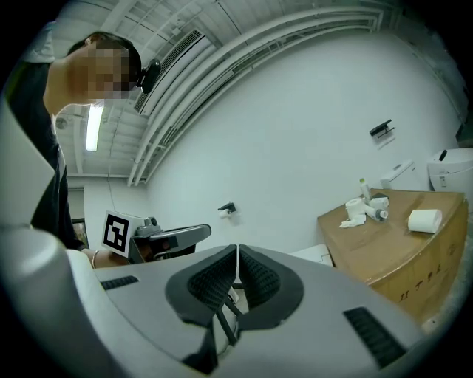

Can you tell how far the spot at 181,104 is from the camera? 116.4 cm
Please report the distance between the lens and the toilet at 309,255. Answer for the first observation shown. 62.1 cm
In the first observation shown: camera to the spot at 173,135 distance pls 167.1 cm
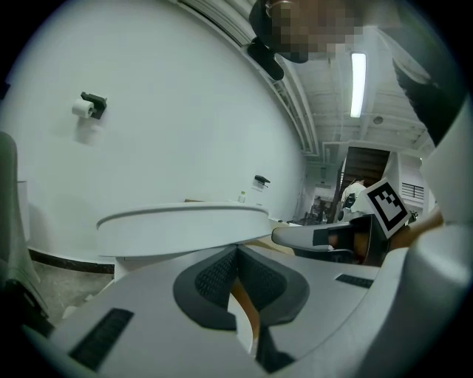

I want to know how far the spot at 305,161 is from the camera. 339.3 cm
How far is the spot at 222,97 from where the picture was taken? 89.2 cm
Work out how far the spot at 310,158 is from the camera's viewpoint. 340.8 cm
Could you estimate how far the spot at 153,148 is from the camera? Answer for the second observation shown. 61.6 cm
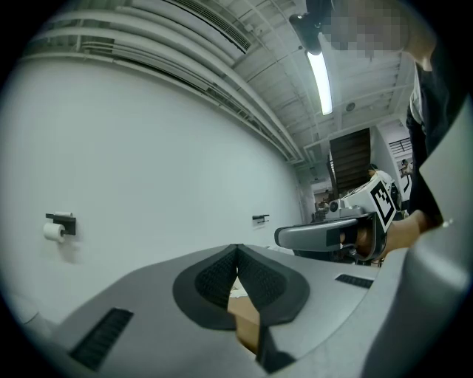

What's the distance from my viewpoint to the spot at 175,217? 72.4 cm
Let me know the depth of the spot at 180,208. 76.6 cm
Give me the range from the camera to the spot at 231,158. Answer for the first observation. 122.9 cm
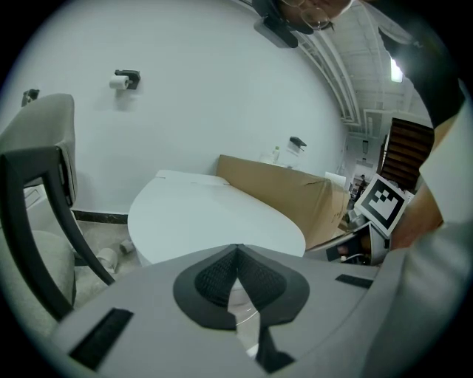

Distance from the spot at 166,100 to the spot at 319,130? 217.3 cm
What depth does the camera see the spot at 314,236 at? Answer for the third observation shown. 10.8 cm
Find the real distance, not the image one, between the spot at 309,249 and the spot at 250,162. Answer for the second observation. 128.0 cm
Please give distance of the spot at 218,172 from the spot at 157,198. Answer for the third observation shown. 61.5 cm
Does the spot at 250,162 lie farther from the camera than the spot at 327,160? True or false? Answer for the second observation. false
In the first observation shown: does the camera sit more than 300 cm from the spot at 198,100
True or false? false
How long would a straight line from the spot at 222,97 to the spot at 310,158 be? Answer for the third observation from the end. 376.9 cm
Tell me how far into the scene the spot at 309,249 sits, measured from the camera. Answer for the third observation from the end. 11.3 cm
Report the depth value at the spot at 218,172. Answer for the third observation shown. 110.9 cm
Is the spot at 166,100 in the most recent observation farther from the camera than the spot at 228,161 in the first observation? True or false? false
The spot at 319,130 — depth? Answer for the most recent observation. 150.0 cm
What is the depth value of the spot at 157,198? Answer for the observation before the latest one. 66.4 cm
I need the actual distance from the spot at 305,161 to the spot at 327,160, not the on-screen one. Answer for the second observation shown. 79.5 cm
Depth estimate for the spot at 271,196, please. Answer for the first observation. 102.8 cm
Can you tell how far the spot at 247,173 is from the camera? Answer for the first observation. 114.1 cm
